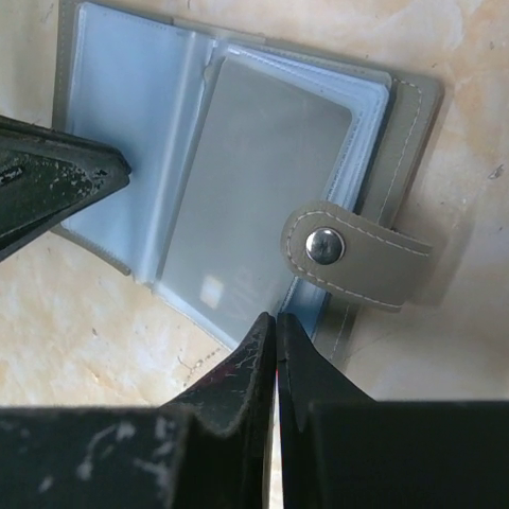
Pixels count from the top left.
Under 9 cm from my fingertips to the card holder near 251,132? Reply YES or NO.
YES
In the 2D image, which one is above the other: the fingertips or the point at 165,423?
the fingertips
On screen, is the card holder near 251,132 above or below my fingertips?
above
